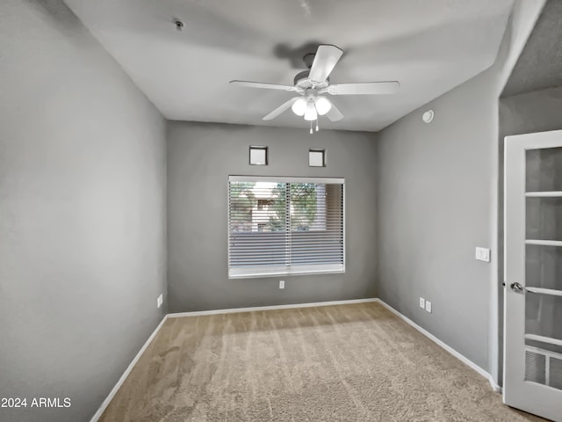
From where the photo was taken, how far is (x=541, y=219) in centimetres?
191

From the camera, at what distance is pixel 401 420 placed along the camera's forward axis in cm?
181

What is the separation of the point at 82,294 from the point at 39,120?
1070mm

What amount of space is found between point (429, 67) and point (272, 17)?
4.88ft

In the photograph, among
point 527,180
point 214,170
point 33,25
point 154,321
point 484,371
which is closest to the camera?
point 33,25

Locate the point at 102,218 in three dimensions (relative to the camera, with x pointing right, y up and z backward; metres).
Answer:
(-1.35, -0.06, -1.92)

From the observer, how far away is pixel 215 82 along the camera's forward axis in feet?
8.08

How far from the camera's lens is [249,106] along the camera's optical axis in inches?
121

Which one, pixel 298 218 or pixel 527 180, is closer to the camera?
pixel 527 180

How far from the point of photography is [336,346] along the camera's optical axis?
279cm

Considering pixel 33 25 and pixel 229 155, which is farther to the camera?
pixel 229 155

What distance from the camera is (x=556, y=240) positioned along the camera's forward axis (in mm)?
1883

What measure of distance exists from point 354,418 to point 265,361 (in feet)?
3.18

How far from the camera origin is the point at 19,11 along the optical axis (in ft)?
3.95

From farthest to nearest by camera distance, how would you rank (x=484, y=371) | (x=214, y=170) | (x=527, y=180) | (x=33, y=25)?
(x=214, y=170)
(x=484, y=371)
(x=527, y=180)
(x=33, y=25)

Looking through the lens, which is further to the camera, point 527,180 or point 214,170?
point 214,170

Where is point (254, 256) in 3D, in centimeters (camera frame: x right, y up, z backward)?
(-40, -68, -383)

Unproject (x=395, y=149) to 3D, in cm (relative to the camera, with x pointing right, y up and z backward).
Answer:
(164, 89, -367)

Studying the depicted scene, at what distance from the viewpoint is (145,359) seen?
257 centimetres

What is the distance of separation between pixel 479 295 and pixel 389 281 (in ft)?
5.00

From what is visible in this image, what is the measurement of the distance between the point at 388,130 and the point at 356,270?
2.21 metres

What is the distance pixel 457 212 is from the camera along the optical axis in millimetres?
2609

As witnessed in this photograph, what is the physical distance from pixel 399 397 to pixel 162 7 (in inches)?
126
